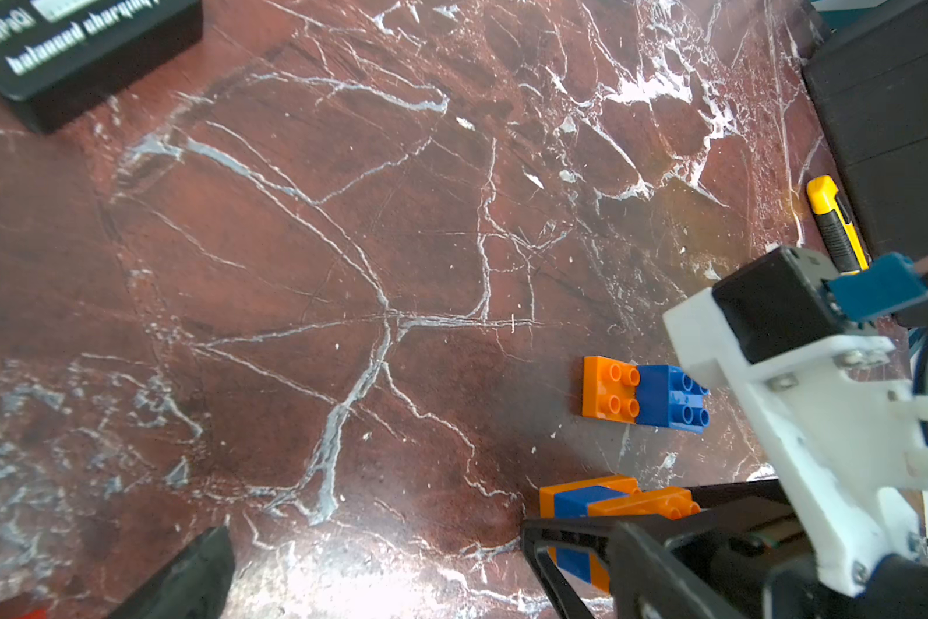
Operator: How far forward until the jaws are level with the orange brick seen at (612, 378)? No need to be exact.
Robot: about 11 cm
Operator: Which way is the orange brick seen at (612, 378) from the fingertips, left or right, and how far? No need to be exact.
Robot: right 11 cm
